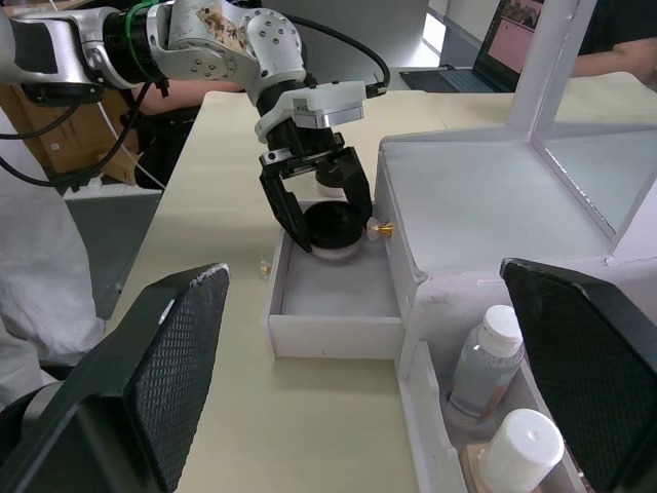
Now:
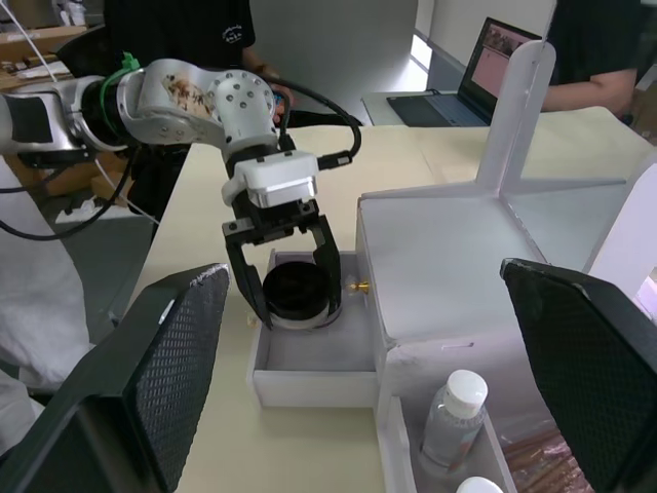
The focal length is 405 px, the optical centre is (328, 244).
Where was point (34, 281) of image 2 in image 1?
[40, 250]
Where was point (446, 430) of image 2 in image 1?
[480, 372]
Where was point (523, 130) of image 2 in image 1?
[562, 64]
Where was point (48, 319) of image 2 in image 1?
[54, 290]
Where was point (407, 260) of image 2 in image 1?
[435, 198]
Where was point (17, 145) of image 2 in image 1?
[21, 73]
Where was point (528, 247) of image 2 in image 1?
[565, 188]
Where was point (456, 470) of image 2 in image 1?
[485, 421]
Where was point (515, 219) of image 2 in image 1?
[550, 162]
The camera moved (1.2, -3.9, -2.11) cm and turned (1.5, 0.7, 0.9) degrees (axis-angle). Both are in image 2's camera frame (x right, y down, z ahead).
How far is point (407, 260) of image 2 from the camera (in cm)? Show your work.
Same point in image 1: (435, 198)
Lens distortion: small
With the camera's turn undone = (435, 198) rotated by (-1.5, -0.7, -0.9) degrees = (429, 207)
Parallax in y = 207 - 260 = -53 px
Pixels from centre = 207 - 244 = -37 px
Depth = (focal length * move down - pixels from centre * move ahead) / parallax = (405 * (-3.9) - (-37) * (-2.11)) / (-53) = (-1579.5 - 78.07) / (-53) = -1657.57 / (-53) = 31.3 cm
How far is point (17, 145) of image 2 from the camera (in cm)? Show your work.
Same point in image 1: (21, 73)
Lens distortion: small
With the camera's turn undone = (21, 73) rotated by (-1.5, -0.7, -0.9) degrees = (14, 89)
Parallax in y = 89 - 145 = -56 px
Pixels from centre = 89 - 244 = -155 px
Depth = (focal length * move down - pixels from centre * move ahead) / parallax = (405 * (-3.9) - (-155) * (-2.11)) / (-56) = (-1579.5 - 327.05) / (-56) = -1906.55 / (-56) = 34.0 cm
